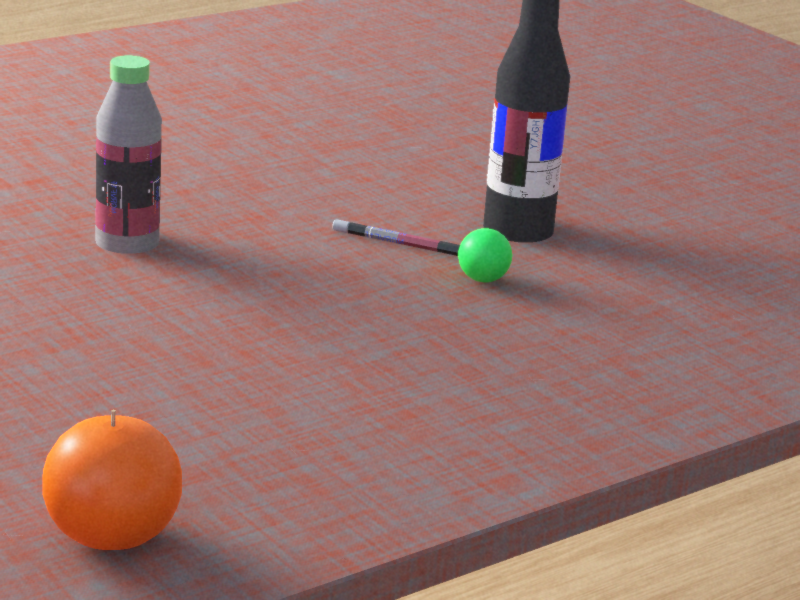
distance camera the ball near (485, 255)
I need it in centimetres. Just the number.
163
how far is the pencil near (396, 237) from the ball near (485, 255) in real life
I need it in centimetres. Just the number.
11
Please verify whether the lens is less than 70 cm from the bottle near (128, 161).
No
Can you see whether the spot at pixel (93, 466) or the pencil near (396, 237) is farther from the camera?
pencil near (396, 237)
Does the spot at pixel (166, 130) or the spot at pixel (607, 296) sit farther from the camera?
spot at pixel (166, 130)
